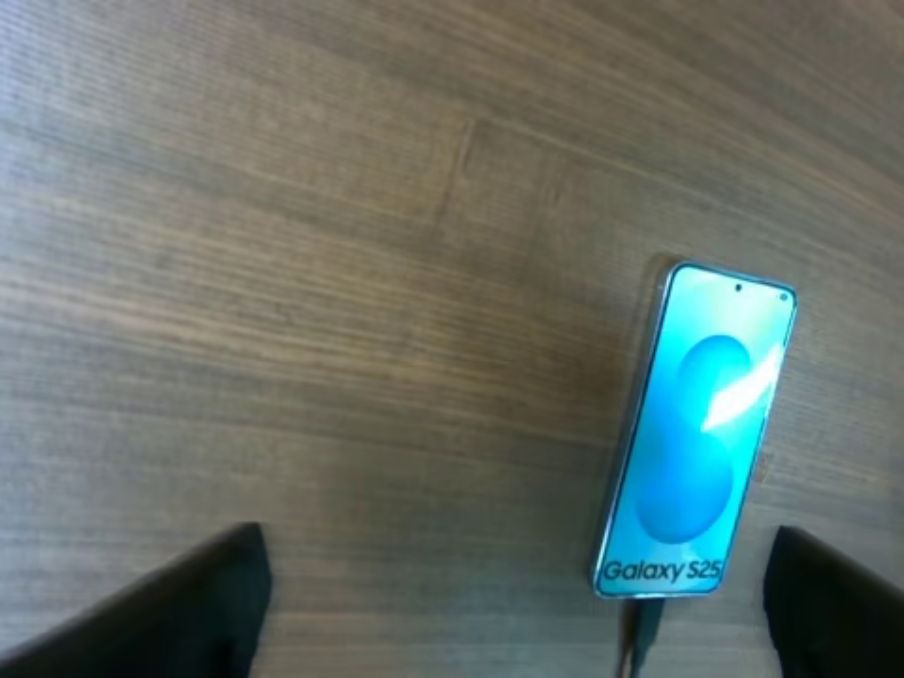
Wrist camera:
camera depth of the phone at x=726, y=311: 25.5 centimeters
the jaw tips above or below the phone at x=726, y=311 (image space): below
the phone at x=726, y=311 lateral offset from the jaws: right 8.3 centimeters
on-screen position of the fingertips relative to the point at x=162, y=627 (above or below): above
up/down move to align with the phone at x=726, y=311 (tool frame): down 2.9 centimeters
